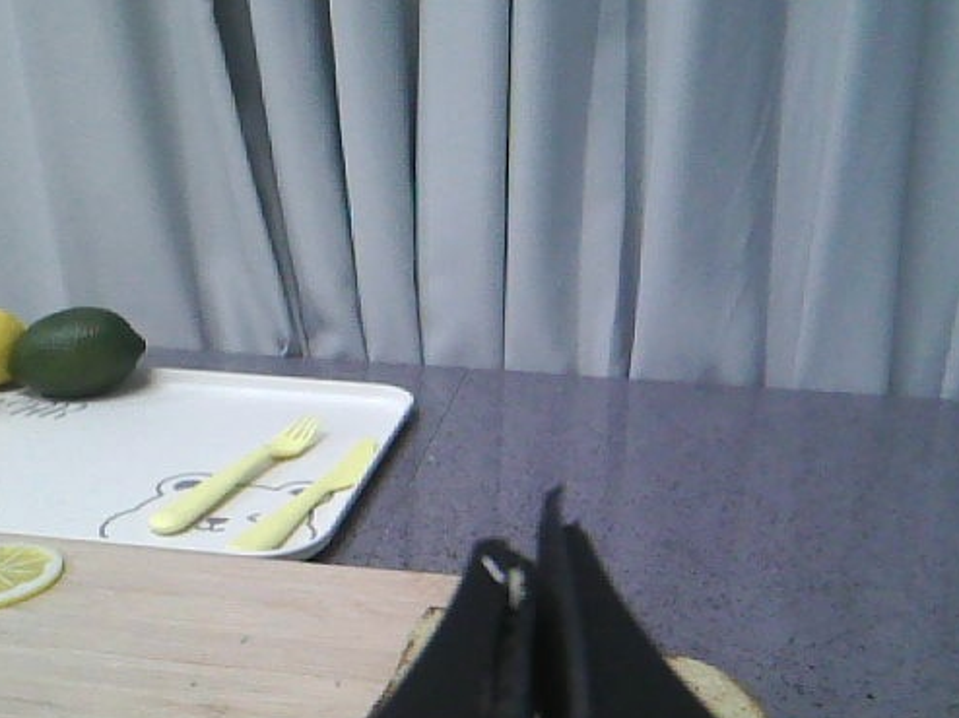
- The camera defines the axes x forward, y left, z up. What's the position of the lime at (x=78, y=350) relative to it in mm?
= 678, 307, -3
